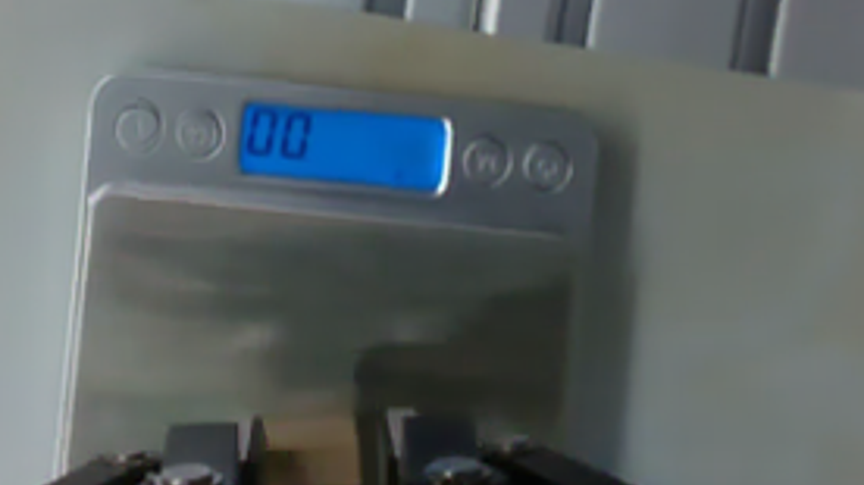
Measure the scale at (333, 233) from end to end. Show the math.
Real size ≈ 9.8 cm
Endpoints: (83, 266), (570, 306)
Size in pixels = √((570 − 83)² + (306 − 266)²) = 489 px
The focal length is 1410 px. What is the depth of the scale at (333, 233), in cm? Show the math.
Depth = focal length × real size / size in pixels = 1410 × 9.8 / 489 = 28.3 cm
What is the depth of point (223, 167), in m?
0.283
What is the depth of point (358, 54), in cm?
29.4
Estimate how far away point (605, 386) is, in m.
0.296
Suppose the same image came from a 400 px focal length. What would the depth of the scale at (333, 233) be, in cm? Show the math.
Depth = focal length × real size / size in pixels = 400 × 9.8 / 489 = 8.0 cm
